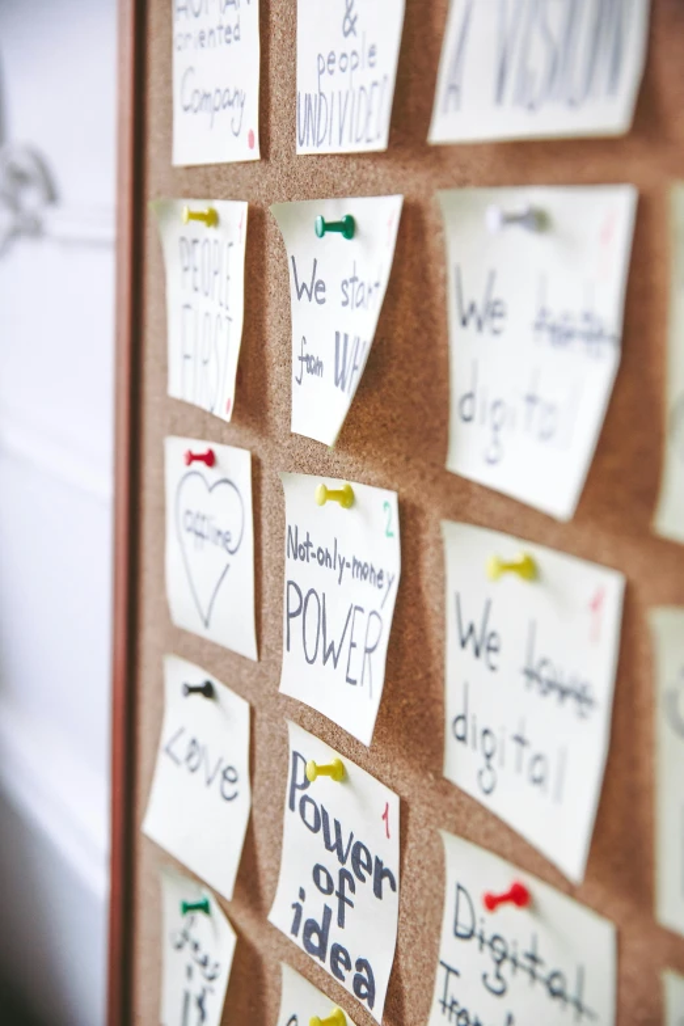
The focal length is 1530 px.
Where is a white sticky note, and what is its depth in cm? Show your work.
Position in the image: (531, 688)
Edges: (510, 536), (573, 879)
Span in the image = sqrt((573 - 510)^2 + (879 - 536)^2) = 349 px
True span ≈ 8.2 cm
Depth = focal length * true span / span in the image = 1530 * 8.2 / 349 = 35.9 cm
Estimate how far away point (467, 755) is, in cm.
38.0
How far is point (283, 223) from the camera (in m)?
0.414
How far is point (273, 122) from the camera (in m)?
0.419
